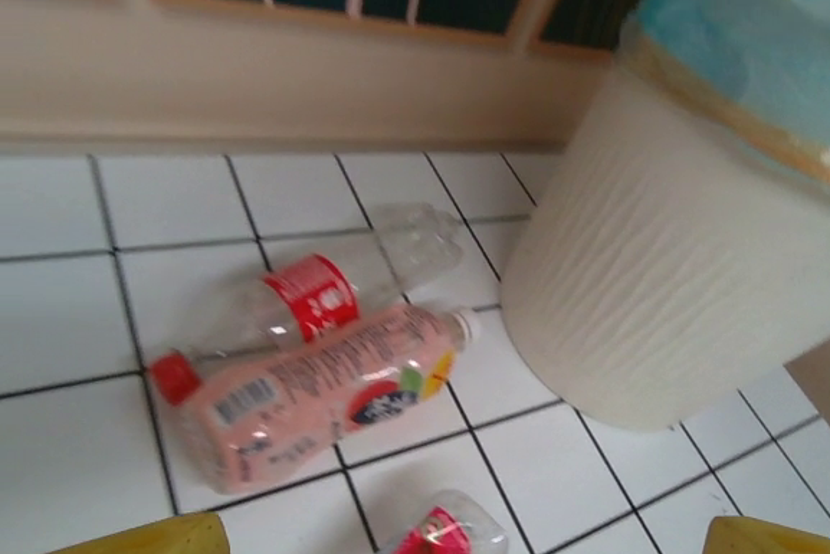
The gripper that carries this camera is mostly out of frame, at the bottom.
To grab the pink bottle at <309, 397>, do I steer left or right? Left, that's it.
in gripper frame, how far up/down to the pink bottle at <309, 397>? Shift 4.0 inches down.
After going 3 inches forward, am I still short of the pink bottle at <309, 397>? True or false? True.
